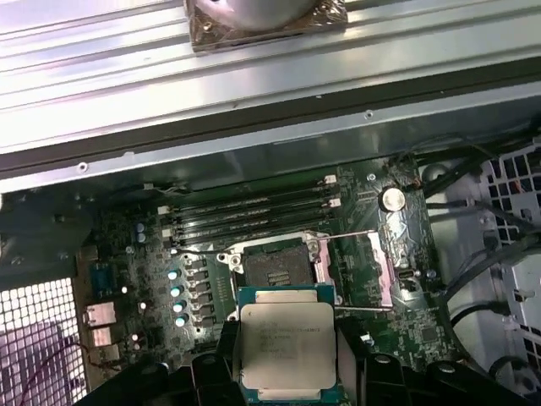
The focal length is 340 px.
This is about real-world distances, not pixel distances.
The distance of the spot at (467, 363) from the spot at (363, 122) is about 245 mm.
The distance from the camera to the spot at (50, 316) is 238 mm.
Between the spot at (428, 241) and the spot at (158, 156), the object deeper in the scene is the spot at (428, 241).
